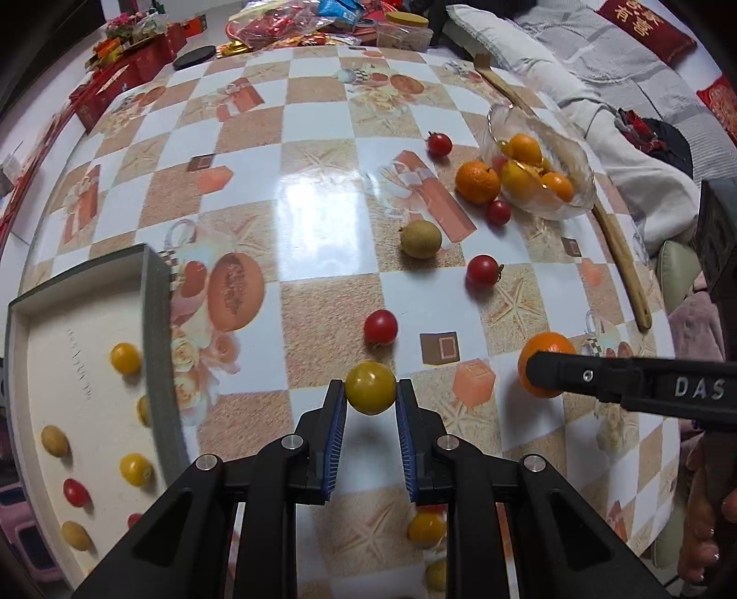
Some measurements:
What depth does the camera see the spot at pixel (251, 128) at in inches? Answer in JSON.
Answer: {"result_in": 8.1}
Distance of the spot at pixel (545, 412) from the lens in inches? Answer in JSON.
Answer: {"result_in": 6.7}
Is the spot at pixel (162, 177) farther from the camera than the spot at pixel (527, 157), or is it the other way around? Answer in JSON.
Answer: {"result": "spot at pixel (527, 157)"}
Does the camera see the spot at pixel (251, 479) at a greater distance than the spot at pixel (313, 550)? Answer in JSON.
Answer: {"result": false}
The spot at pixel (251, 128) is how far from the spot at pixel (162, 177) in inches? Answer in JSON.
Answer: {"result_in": 3.7}
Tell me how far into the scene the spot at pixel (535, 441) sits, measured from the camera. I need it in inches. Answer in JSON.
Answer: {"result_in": 6.5}
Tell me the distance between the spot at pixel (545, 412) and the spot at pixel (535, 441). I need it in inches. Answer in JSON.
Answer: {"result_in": 0.9}
